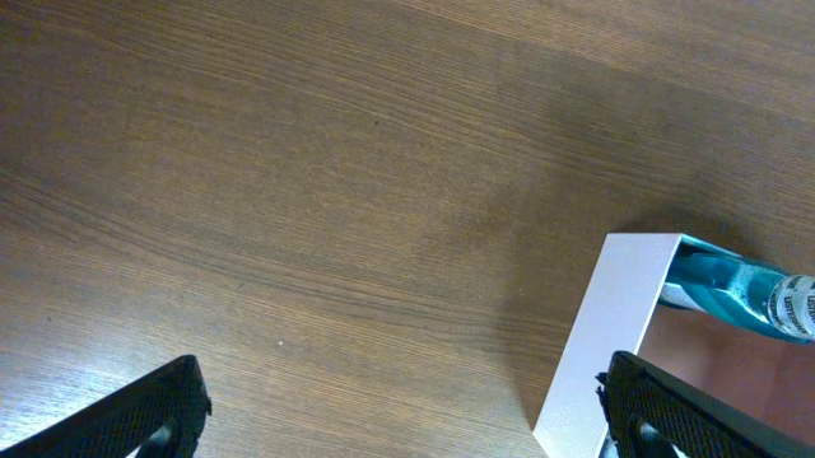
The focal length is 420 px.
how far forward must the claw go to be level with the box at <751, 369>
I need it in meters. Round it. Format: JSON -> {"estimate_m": 0.21}
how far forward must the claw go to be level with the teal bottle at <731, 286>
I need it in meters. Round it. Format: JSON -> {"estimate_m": 0.12}
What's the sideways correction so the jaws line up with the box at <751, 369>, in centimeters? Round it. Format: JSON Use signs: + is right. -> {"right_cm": 31}
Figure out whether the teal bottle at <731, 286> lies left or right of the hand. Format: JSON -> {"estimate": "right"}
